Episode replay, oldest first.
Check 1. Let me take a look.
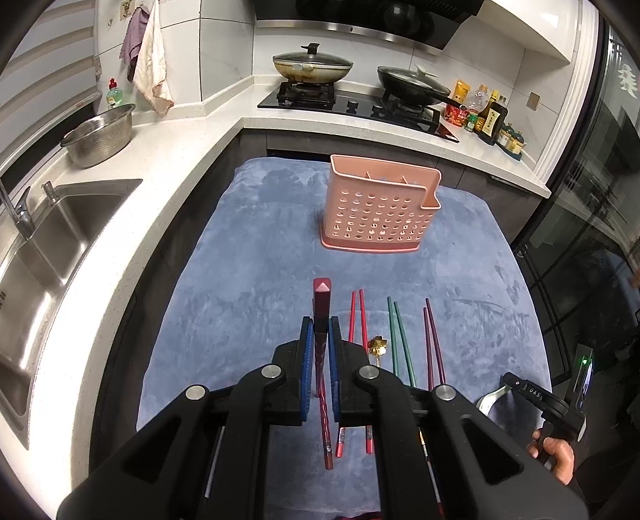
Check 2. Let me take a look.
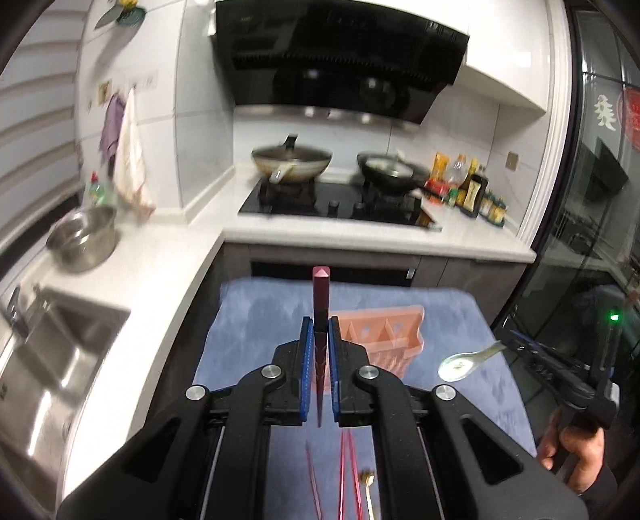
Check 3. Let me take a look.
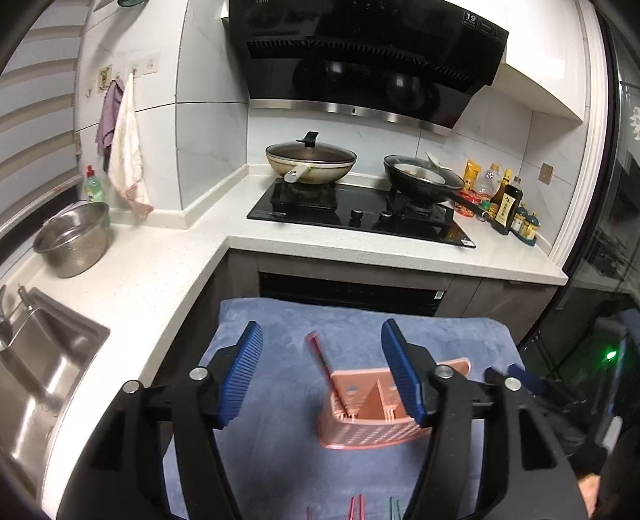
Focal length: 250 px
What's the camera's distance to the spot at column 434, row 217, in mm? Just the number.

853

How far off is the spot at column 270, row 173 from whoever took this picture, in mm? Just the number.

1110

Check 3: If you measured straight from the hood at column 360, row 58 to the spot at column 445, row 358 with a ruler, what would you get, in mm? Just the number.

937

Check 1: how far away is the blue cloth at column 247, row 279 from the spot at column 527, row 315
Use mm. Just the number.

549

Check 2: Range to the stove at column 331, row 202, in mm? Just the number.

868

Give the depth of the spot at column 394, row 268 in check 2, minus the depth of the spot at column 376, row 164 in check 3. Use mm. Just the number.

-213

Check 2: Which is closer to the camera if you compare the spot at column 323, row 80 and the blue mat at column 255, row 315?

blue mat at column 255, row 315

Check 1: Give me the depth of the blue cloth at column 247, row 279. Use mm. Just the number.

367

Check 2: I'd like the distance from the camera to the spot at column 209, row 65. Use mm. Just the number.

616

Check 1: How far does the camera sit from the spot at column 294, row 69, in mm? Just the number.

693

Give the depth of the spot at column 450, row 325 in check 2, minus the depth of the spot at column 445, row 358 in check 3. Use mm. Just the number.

121

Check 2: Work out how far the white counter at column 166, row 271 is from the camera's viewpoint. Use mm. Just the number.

529

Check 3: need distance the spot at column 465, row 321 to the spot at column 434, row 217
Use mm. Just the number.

461

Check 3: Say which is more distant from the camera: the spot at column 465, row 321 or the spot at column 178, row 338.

spot at column 465, row 321

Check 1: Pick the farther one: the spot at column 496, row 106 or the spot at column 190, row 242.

spot at column 496, row 106

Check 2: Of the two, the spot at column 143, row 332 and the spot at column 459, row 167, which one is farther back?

spot at column 459, row 167

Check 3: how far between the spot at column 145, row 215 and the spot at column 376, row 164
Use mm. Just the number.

957

